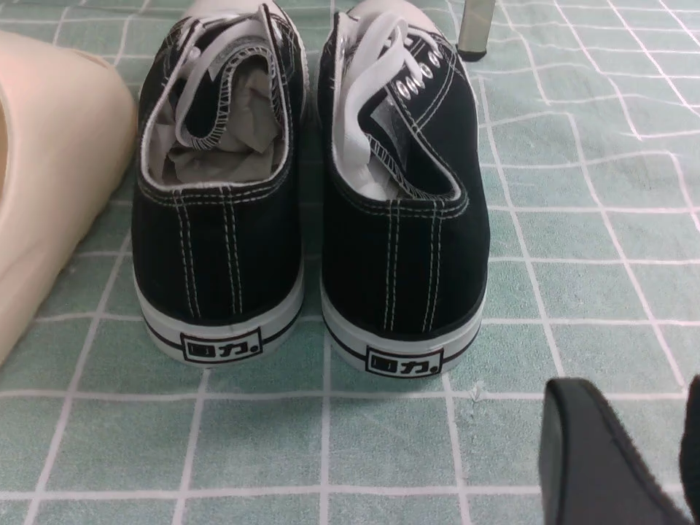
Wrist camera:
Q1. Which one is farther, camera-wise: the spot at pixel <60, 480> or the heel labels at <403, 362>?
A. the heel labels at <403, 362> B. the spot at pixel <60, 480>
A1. A. the heel labels at <403, 362>

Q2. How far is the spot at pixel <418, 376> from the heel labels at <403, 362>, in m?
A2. 0.012m

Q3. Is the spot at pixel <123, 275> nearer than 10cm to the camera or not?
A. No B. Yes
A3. A. No

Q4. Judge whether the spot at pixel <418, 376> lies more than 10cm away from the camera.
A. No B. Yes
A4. B. Yes

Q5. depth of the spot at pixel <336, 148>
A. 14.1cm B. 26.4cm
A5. B. 26.4cm

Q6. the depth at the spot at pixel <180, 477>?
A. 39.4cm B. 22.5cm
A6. B. 22.5cm

